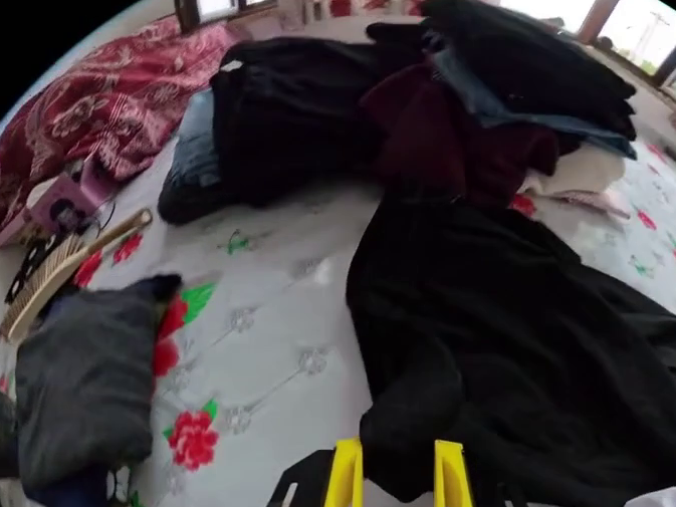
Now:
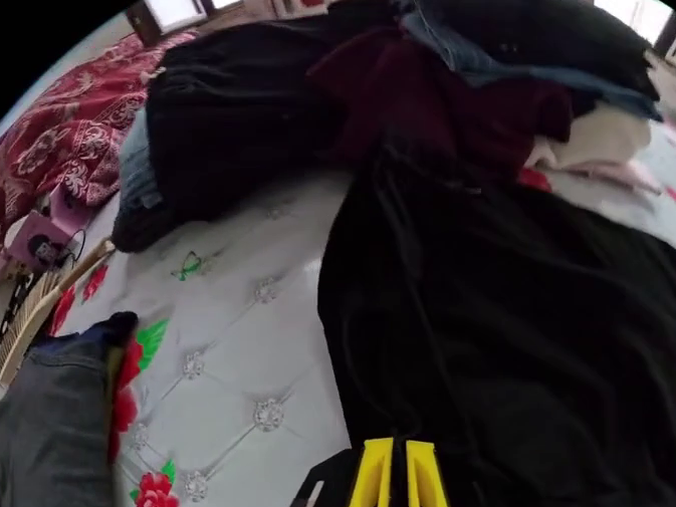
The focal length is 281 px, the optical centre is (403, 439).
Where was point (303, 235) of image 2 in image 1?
[341, 229]
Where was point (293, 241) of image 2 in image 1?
[333, 233]
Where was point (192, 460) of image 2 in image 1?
[236, 398]
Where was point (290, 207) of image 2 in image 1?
[329, 205]
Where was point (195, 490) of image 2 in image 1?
[237, 423]
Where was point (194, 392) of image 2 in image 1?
[242, 343]
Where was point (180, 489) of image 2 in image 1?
[221, 423]
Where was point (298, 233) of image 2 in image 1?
[337, 227]
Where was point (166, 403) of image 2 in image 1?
[212, 351]
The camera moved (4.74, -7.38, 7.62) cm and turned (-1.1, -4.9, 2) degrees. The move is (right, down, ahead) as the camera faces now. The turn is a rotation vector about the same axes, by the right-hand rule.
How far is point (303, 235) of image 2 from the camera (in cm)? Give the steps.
Match in image 1: (341, 229)
Lens distortion: too large to triangulate
Estimated depth ≈ 27.7 cm
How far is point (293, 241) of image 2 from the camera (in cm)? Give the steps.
Match in image 1: (333, 233)
Lens distortion: too large to triangulate
Estimated depth ≈ 27.7 cm
